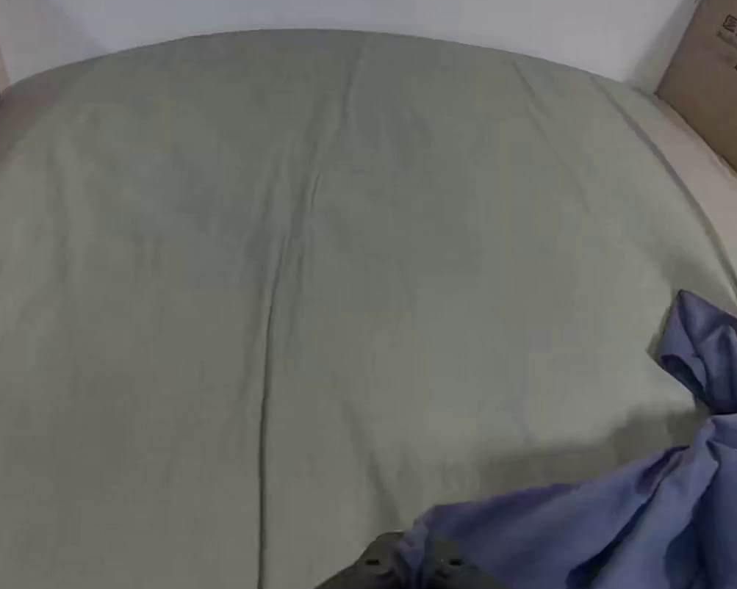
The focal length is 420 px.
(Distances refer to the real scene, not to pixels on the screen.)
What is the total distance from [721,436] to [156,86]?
2.326ft

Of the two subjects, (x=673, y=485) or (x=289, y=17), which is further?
(x=289, y=17)

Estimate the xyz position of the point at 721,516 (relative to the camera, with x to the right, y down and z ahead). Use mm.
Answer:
(194, 117, 150)

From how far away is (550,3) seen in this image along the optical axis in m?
0.69

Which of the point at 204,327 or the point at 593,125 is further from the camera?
the point at 593,125

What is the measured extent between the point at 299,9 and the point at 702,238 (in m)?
0.76

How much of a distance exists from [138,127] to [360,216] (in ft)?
0.99

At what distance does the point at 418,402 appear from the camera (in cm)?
23.3

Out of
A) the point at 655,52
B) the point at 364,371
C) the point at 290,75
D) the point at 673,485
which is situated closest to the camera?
the point at 673,485

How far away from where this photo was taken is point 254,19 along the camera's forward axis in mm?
671

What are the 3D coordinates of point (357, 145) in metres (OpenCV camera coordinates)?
(-0.013, -0.150, 0.407)

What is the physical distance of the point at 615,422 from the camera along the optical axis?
233mm

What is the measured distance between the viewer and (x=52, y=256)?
11.21 inches

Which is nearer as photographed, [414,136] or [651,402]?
[651,402]

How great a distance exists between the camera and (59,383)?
8.53 inches

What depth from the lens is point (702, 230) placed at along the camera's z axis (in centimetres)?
41.7

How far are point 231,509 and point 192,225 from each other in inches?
8.61

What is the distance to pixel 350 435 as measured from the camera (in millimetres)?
216

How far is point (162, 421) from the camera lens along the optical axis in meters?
0.21

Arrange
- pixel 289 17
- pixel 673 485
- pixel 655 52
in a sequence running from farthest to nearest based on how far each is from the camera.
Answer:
pixel 655 52, pixel 289 17, pixel 673 485

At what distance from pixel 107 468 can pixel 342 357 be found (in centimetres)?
15.2

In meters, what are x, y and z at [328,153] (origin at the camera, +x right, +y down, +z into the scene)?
(-0.040, -0.138, 0.394)

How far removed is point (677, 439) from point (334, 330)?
252 millimetres
